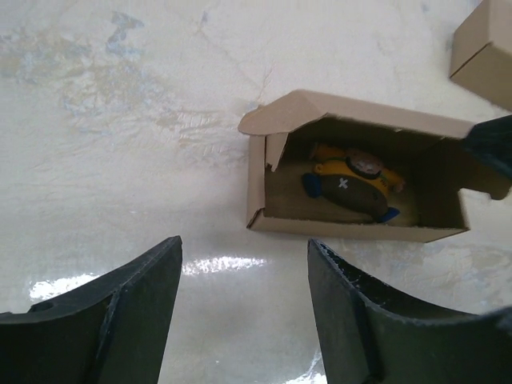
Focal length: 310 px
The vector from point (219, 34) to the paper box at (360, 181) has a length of 9 inches.
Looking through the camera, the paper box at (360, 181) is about 11 inches away.
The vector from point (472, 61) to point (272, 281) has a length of 14 inches.
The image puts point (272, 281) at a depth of 10 inches.
